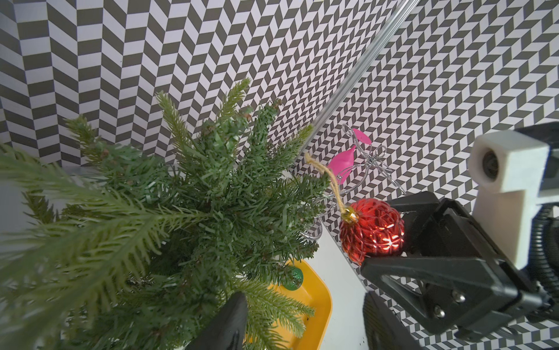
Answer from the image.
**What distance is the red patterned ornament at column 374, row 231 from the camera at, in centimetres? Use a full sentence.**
The red patterned ornament at column 374, row 231 sits 15.2 cm from the camera.

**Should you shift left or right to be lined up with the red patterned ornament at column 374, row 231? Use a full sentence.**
The red patterned ornament at column 374, row 231 lies to the gripper's right.

